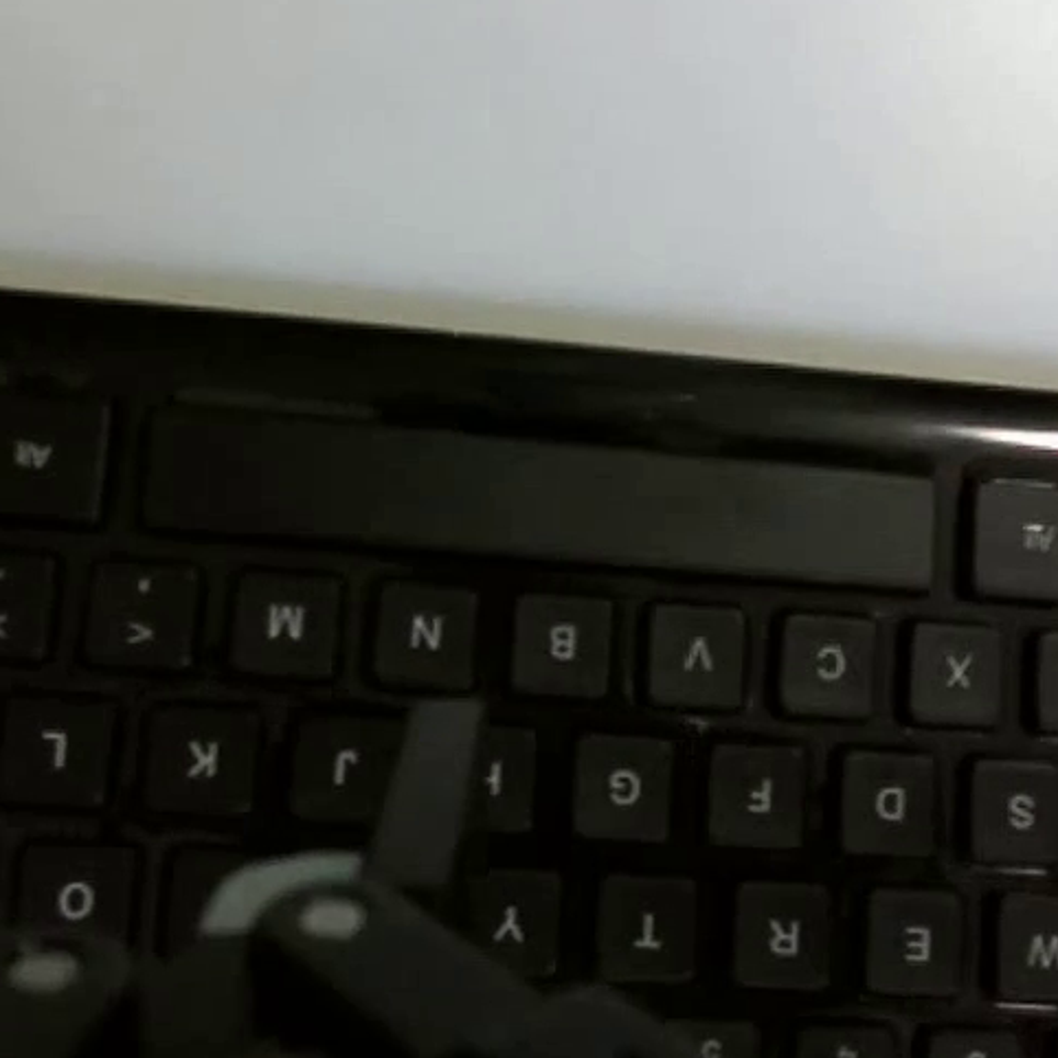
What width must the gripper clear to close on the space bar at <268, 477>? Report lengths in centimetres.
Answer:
1.6 cm
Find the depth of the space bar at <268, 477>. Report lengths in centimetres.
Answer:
22.0 cm
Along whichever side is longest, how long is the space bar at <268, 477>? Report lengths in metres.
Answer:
0.110 m
